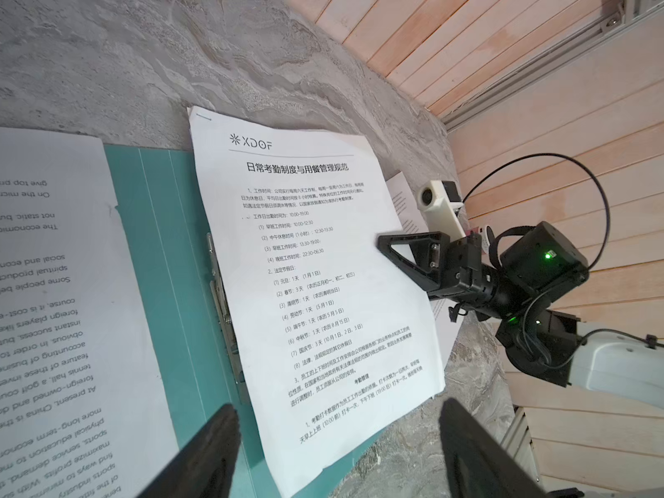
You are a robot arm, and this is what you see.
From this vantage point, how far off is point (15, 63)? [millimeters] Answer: 185
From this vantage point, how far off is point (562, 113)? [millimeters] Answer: 631
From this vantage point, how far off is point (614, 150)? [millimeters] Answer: 573
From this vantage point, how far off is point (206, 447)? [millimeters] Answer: 72
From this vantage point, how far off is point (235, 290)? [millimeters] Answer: 236
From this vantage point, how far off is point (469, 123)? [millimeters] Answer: 773
